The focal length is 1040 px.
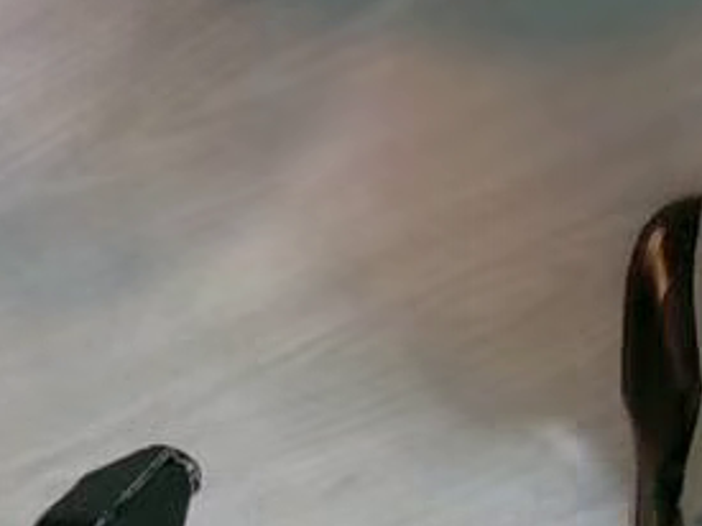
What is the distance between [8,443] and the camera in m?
0.506

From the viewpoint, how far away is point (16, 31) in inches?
18.73

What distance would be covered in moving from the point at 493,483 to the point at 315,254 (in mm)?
140

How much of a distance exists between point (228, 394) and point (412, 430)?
89 mm

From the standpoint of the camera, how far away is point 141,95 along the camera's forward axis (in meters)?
0.475

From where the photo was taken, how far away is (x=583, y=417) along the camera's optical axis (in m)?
0.487

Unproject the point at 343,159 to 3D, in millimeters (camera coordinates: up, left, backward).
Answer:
(46, 3, -473)

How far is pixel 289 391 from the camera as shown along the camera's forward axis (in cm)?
49.5

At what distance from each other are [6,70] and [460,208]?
0.212 metres

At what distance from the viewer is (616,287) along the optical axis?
475 millimetres

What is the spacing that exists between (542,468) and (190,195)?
20.9 cm

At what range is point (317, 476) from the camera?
1.647ft

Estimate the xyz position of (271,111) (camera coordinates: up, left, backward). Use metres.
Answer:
(0.067, 0.034, -0.472)

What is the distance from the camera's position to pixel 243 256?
484mm

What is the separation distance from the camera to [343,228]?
1.572 ft

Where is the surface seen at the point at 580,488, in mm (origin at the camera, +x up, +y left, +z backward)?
(-109, -111, -493)

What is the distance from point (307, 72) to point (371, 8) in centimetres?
3.9

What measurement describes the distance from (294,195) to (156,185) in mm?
62
